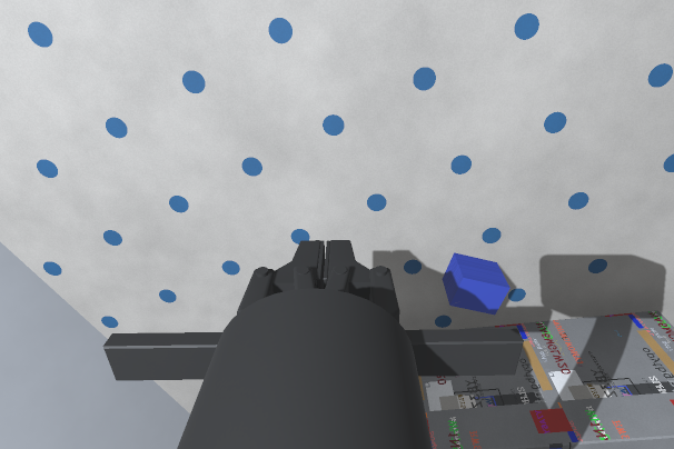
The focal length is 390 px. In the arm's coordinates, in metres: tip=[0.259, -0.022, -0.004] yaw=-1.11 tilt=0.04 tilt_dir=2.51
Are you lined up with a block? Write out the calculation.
Block: at (475, 283)
Going straight down, the gripper lands at: (334, 192)
Gap right in the picture ≈ 0.083 m
Gap up in the picture ≈ -0.047 m
Picture right, in the arm's axes = (cos(yaw), sin(yaw)) = (cos(-1.11), sin(-1.11)) = (0.445, -0.896)
Picture up, in the arm's axes = (-sin(yaw), cos(yaw)) = (0.896, 0.445)
Move = gap right × picture right + gap up × picture up = 0.083 × (0.445, -0.896) + (-0.047) × (0.896, 0.445) = (-0.005, -0.095) m
New position = tip + move = (0.259, -0.022) + (-0.005, -0.095) = (0.254, -0.117) m
Distance to move = √((-0.005)² + (-0.095)²) = 0.095 m
Lined up (within 0.02 m)? 0.095 ≥ 0.02, so no
